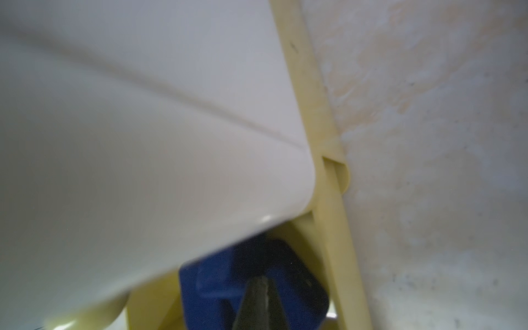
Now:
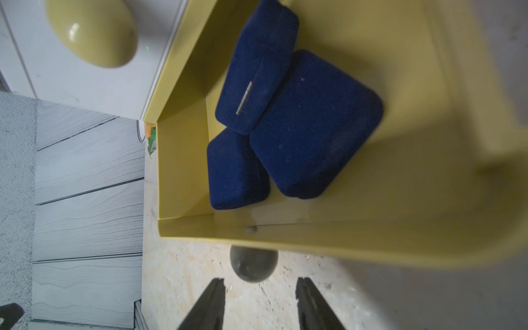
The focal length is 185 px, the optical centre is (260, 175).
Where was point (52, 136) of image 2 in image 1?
out of view
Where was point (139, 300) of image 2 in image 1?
out of view
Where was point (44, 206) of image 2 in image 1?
out of view
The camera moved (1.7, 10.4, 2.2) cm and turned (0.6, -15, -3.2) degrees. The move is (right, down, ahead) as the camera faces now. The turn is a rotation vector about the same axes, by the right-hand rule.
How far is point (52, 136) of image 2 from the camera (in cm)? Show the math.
Same point in image 1: out of view, so can't triangulate
Depth by eye ≈ 48.6 cm
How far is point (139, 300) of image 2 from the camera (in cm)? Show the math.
Same point in image 1: out of view, so can't triangulate
Depth by eye ≈ 56.9 cm
